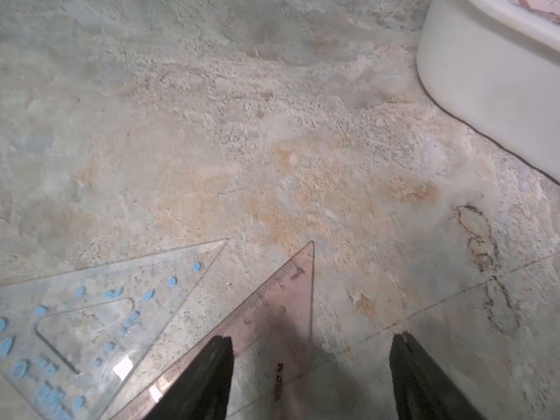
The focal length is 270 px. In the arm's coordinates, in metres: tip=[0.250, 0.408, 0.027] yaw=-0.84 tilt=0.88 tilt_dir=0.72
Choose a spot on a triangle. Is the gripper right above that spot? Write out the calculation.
Triangle: pixel (65, 331)
Spot straight below the gripper: (307, 345)
Error right in the picture ~ -0.104 m
Error up in the picture ~ 0.003 m
Picture right, in the arm's axes = (cos(yaw), sin(yaw)) = (cos(-0.84), sin(-0.84)) = (0.667, -0.745)
Picture up, in the arm's axes = (-sin(yaw), cos(yaw)) = (0.745, 0.667)
Move = error right * picture right + error up * picture up = -0.104 * (0.667, -0.745) + 0.003 * (0.745, 0.667) = (-0.067, 0.079) m
Goal = tip + move = (0.250, 0.408) + (-0.067, 0.079) = (0.183, 0.487) m
Length of the move = sqrt((-0.067)**2 + 0.079**2) = 0.104 m
Lined up (within 0.02 m)? 0.104 >= 0.02, so no
